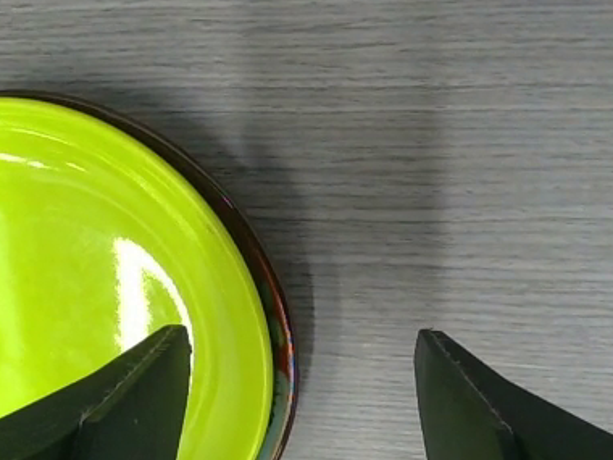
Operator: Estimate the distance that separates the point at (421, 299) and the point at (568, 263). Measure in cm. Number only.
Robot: 4.3
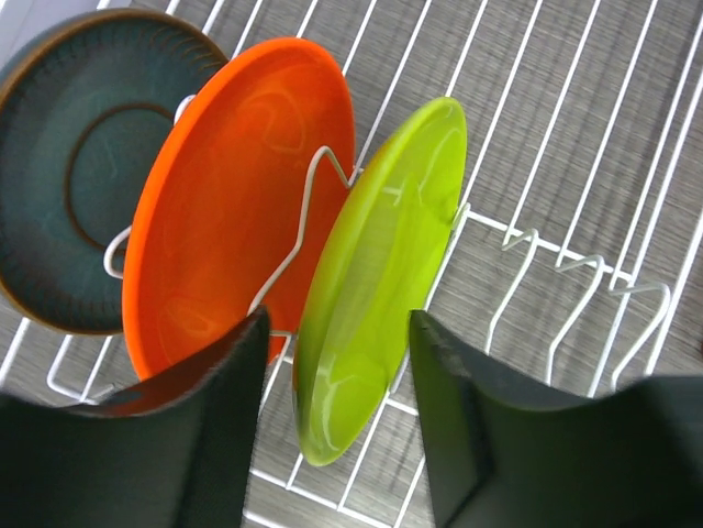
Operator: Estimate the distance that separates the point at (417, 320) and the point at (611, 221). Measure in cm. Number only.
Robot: 18.8
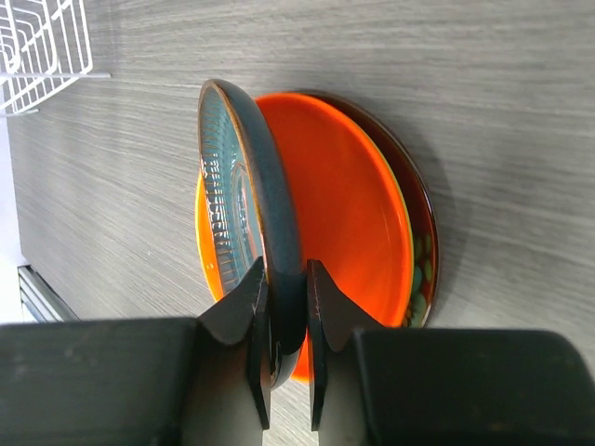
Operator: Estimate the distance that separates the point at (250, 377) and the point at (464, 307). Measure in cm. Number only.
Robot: 12.7
